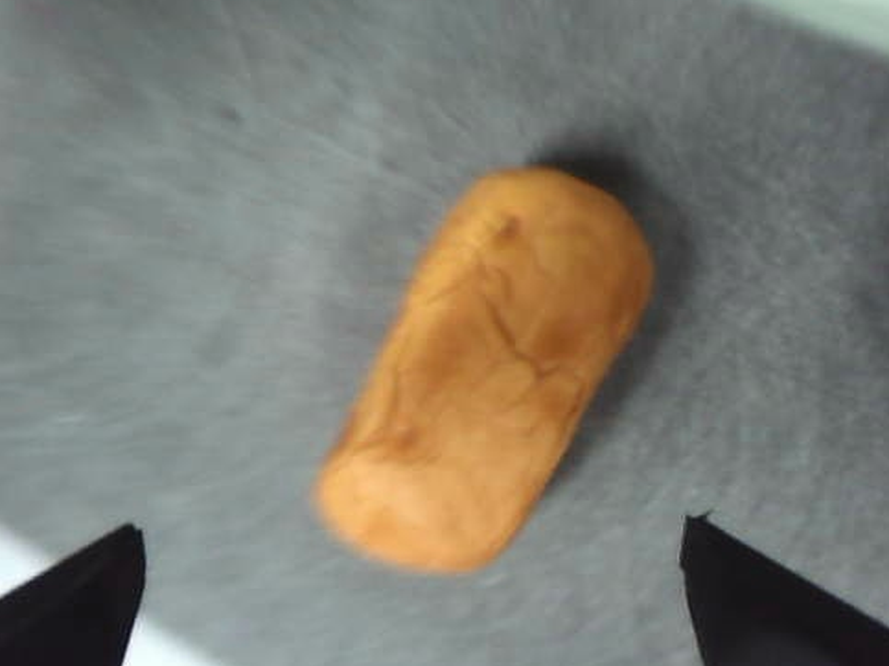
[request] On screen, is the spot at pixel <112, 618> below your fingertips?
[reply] Yes
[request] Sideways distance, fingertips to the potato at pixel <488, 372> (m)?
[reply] Right: 0.014 meters
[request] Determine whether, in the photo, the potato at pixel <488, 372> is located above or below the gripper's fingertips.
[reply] Above
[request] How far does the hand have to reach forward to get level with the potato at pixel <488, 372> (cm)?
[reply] 4.5 centimeters
